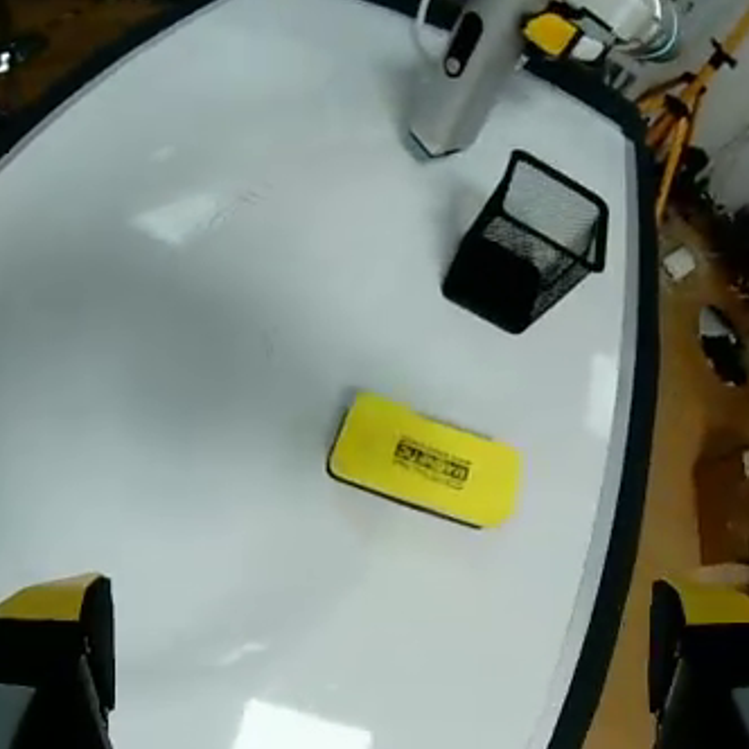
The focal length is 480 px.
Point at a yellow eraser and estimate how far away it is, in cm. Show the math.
Pixel: (452, 472)
Opposite edges: (341, 431), (514, 496)
Span in pixels = √((514 - 341)² + (496 - 431)²) = 185 px
True span ≈ 11.1 cm
Depth = focal length × true span / span in pixels = 480 × 11.1 / 185 = 28.8 cm
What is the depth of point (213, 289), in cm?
29.9
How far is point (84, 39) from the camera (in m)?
1.375
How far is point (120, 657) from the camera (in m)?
0.202
